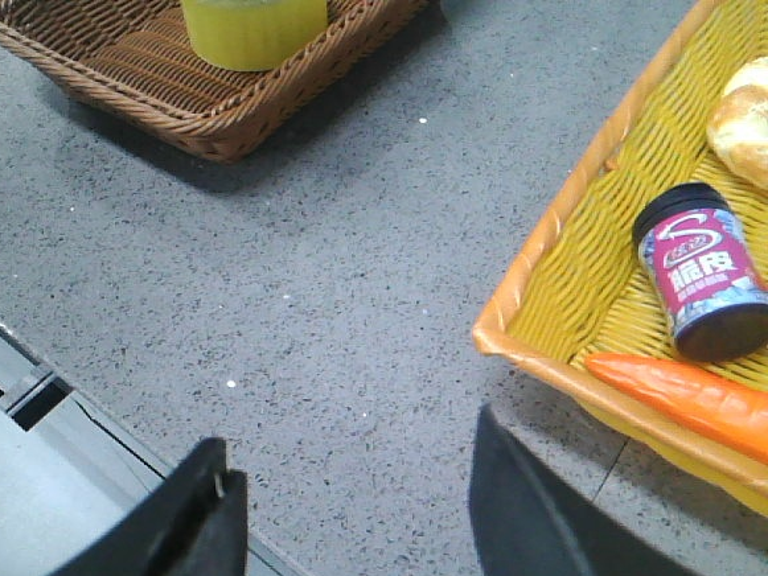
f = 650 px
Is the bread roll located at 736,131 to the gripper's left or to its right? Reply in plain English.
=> The bread roll located at 736,131 lies to the gripper's right.
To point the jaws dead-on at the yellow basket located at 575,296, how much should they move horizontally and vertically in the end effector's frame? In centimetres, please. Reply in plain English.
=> To line the gripper up with the yellow basket located at 575,296 in its own frame, it should move 11.1 cm right and 3.9 cm down.
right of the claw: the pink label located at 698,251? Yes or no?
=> Yes.
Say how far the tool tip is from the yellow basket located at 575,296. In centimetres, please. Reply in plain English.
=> The separation between the fingertips and the yellow basket located at 575,296 measures 23.5 cm.
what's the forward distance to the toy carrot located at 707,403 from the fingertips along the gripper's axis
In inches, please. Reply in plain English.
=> Measured along the approach axis, the fingertips are short of the toy carrot located at 707,403 by 6.0 in.
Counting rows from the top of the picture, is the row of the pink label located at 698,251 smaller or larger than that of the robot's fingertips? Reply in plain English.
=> The row number is smaller for the pink label located at 698,251.
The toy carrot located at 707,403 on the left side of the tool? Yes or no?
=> No.
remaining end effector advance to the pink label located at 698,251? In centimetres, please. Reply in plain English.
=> For the fingertips to be even with the pink label located at 698,251, the arm must advance 20.3 cm.
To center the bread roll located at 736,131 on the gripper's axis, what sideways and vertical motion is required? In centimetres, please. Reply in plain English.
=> To center the bread roll located at 736,131 on the tool axis, the gripper moves 22.3 cm right and 3.0 cm up.
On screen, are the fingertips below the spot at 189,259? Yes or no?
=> Yes.
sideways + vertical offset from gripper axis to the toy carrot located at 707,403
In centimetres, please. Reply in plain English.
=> To line the gripper up with the toy carrot located at 707,403 in its own frame, it should move 15.3 cm right and 6.9 cm down.
